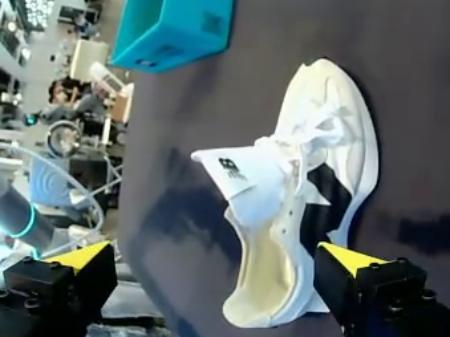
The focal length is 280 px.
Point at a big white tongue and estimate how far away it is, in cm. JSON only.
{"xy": [246, 174], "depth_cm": 20.6}
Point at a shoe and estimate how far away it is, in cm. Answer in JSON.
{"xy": [296, 187], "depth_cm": 22.7}
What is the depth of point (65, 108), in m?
3.17
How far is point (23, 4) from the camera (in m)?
5.53
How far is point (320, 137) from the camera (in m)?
0.23
